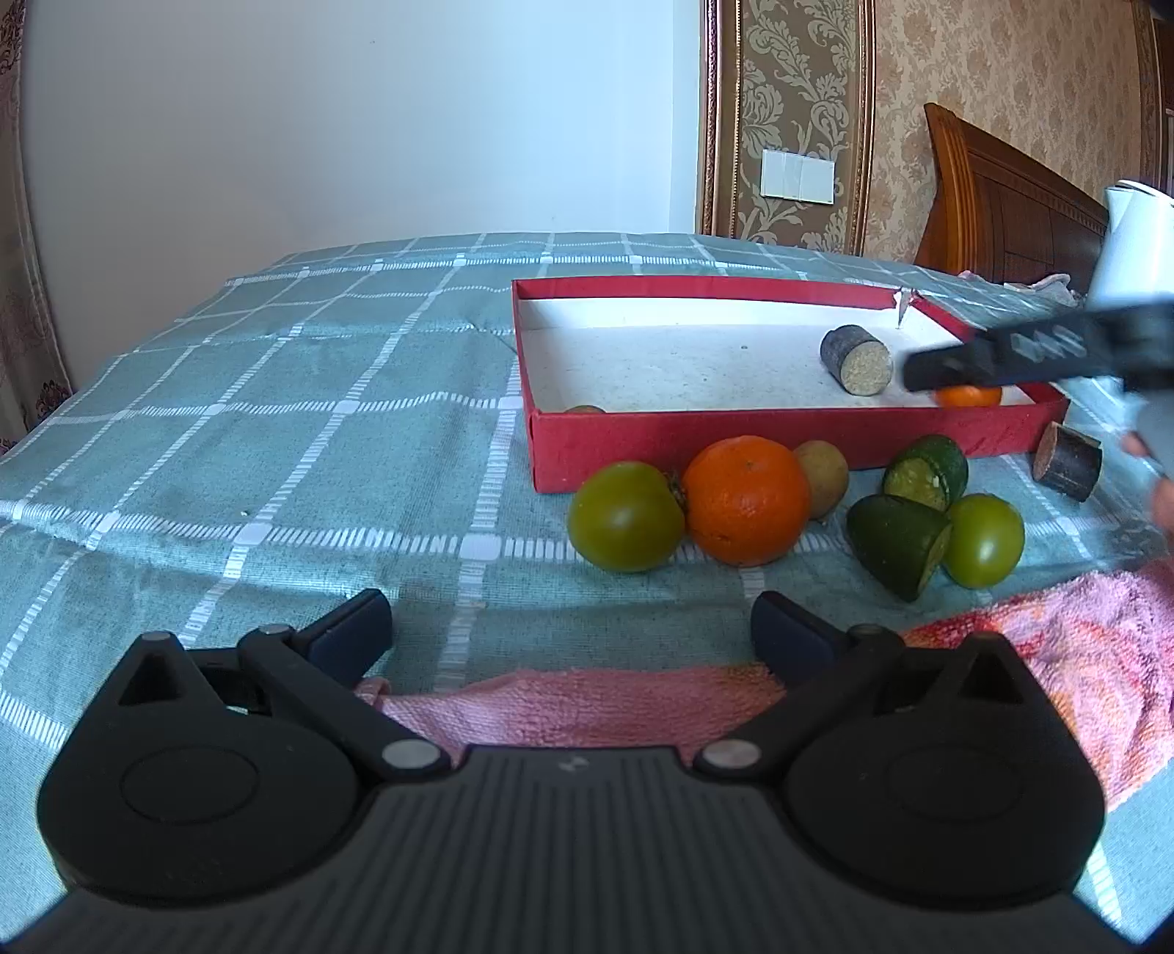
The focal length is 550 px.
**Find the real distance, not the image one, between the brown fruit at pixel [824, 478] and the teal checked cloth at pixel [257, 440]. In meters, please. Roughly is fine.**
0.25 m

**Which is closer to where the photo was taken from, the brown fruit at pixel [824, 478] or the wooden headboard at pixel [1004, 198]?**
The brown fruit

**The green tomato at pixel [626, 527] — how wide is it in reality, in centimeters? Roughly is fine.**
3 cm

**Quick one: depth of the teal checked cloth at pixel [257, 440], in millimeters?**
239 mm

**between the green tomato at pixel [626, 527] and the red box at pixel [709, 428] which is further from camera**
The red box

